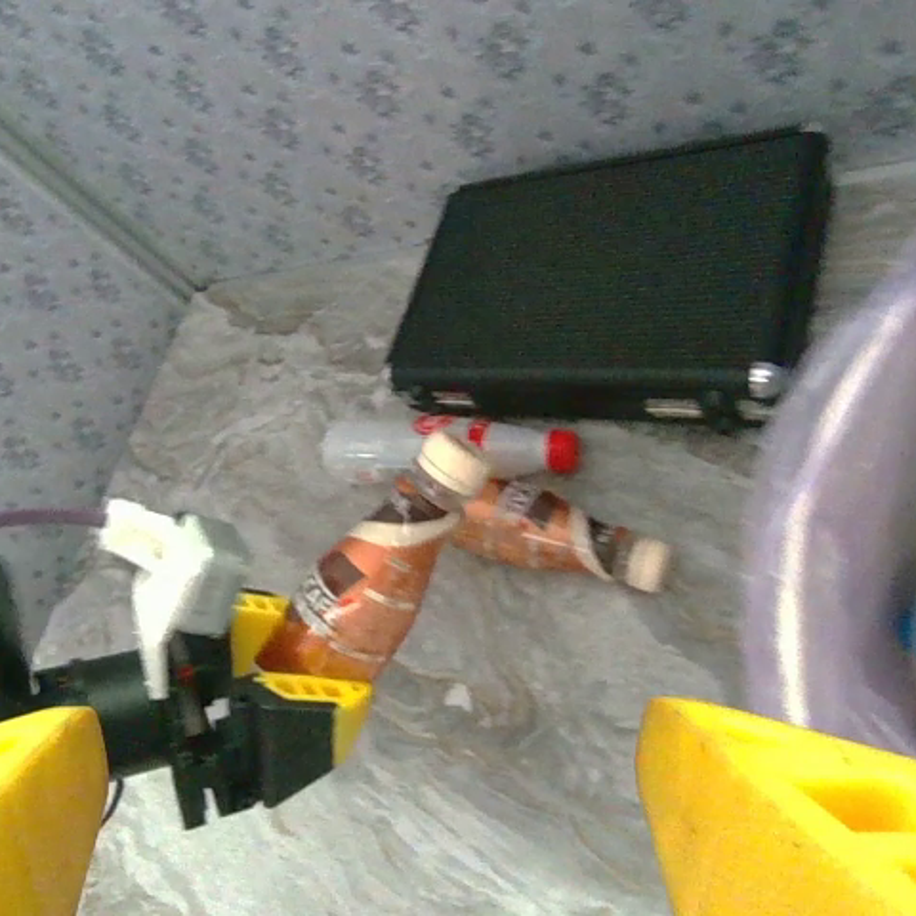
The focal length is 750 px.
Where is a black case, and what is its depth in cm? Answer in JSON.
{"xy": [609, 268], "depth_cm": 52.8}
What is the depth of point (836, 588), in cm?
16.3
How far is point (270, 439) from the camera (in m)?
0.756
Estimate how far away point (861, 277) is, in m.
0.489
